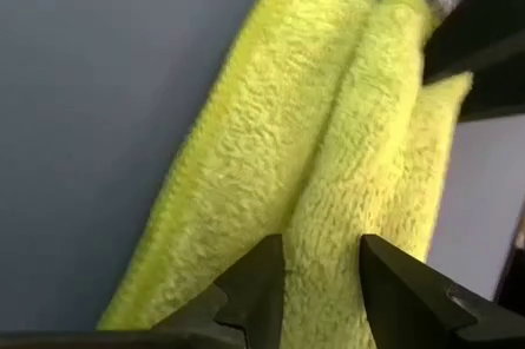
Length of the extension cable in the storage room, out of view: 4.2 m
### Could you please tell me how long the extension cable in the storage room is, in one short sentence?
The extension cable is 4.2 m long.

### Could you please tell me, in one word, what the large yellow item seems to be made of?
Fabric

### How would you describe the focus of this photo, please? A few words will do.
Rather soft and slightly blurry

### what's the in-plane offset to the towel at x=341, y=172 from the tool tip's line
(Unit: cm) Tell me briefly.
Adjust 0.5 cm right and 2.4 cm up.

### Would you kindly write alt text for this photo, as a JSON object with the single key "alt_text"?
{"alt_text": "A folded yellow towel in front of dark gripper fingers, against a grey background"}

